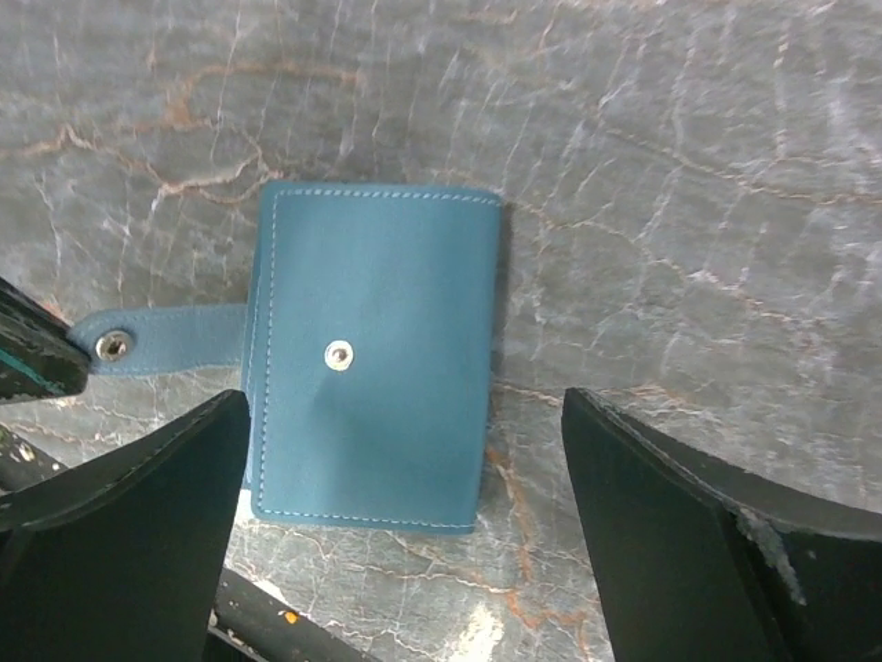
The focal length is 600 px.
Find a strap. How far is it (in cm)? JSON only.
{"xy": [139, 341], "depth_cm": 16.7}
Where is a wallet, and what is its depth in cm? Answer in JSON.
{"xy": [359, 334], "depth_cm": 17.9}
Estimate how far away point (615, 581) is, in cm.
11.3
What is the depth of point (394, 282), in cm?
17.9
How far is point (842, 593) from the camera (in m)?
0.054
